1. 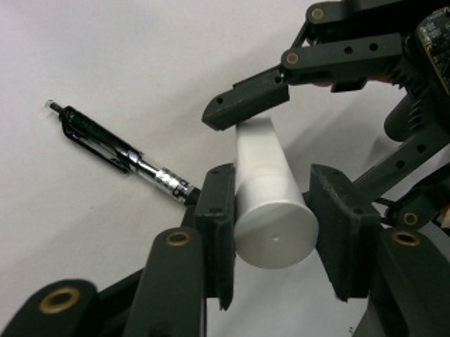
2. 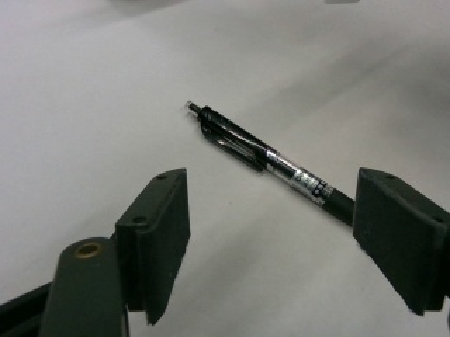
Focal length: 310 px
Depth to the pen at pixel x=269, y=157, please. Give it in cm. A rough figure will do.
16 cm
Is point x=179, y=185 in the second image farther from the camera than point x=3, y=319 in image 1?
No
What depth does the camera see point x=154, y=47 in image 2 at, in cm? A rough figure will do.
22 cm
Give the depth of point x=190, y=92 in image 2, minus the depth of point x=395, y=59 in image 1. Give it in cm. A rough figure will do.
8 cm
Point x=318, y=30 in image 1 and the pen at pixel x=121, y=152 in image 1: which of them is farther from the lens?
The pen at pixel x=121, y=152 in image 1
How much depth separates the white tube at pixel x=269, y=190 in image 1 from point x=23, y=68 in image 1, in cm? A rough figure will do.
11 cm
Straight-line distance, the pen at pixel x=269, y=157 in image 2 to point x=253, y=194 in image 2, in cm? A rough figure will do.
2 cm
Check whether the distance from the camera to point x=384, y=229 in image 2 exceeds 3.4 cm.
Yes
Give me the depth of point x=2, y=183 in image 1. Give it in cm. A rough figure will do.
16 cm
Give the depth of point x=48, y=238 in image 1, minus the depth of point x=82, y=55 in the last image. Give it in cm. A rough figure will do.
-6 cm
